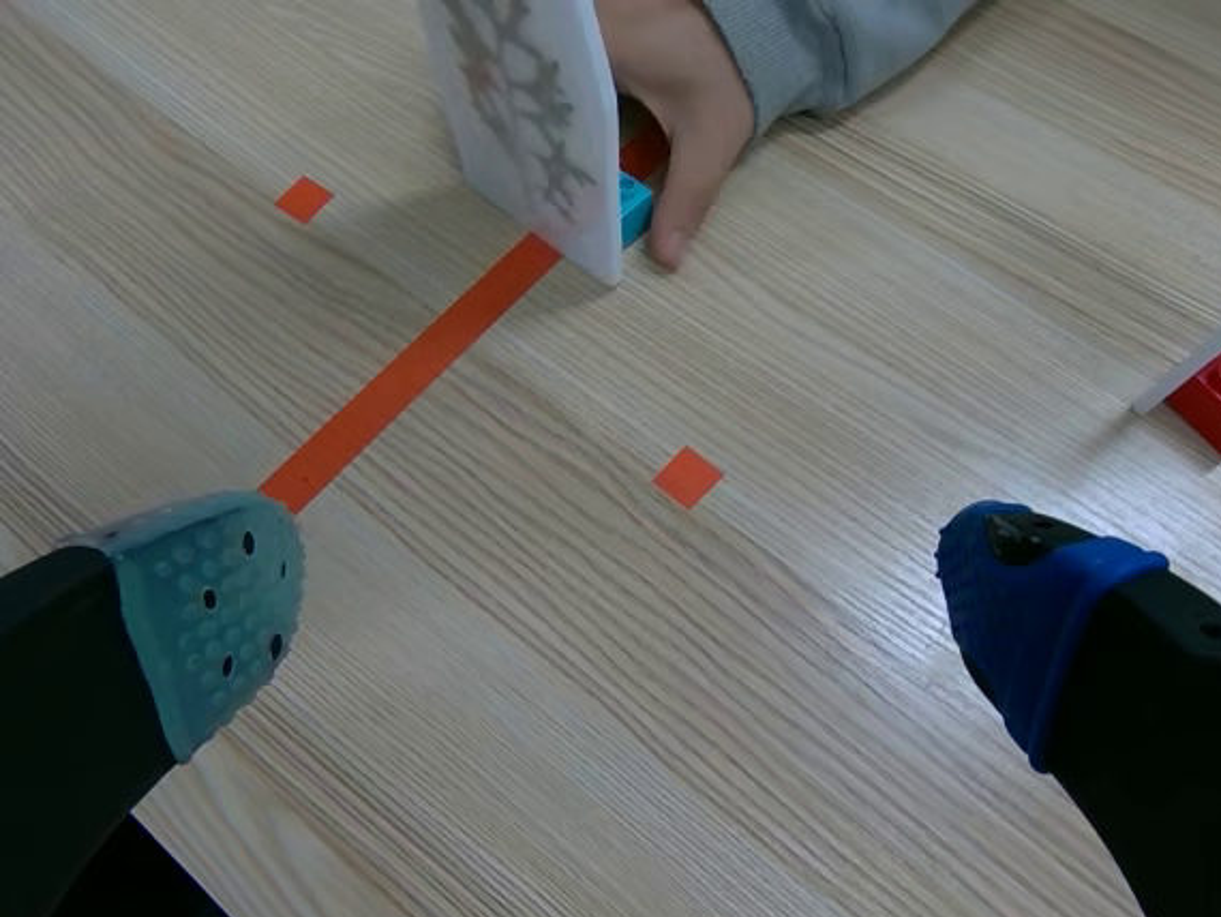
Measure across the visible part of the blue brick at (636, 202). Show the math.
Physical size ≈ 2.6 cm
Edges: (636, 178), (636, 241)
Size in pixels = 241 - 178 = 63 px
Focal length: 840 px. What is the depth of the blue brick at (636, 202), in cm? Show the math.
Depth = focal length · physical size / size in pixels = 840 · 2.6 / 63 = 34.7 cm
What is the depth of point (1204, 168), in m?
0.385
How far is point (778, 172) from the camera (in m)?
0.379
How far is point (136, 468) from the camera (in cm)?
32.0
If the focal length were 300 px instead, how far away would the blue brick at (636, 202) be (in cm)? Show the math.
Depth = focal length · physical size / size in pixels = 300 · 2.6 / 63 = 12.4 cm
